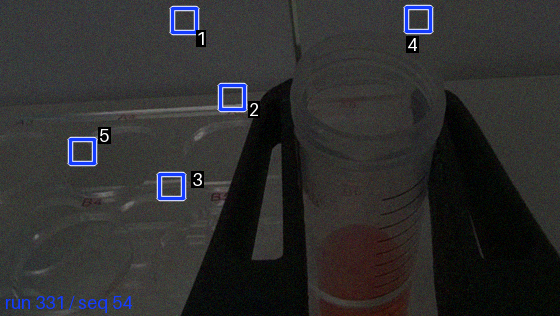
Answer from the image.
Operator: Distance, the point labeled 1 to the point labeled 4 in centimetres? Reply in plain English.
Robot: approx 12.6 centimeters
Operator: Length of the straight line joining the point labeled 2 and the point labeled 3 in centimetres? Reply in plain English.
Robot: It's about 6.8 centimeters.
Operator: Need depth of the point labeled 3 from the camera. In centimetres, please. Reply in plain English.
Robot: Estimated at 27.7 centimeters.
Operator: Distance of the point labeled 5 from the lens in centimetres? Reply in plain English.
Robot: Maybe 29.9 centimeters.
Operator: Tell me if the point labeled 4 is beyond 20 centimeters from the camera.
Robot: yep
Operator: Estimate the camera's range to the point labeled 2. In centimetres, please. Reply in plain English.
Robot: The depth is 31.3 centimeters.
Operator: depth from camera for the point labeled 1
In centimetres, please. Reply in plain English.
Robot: About 28.2 centimeters.
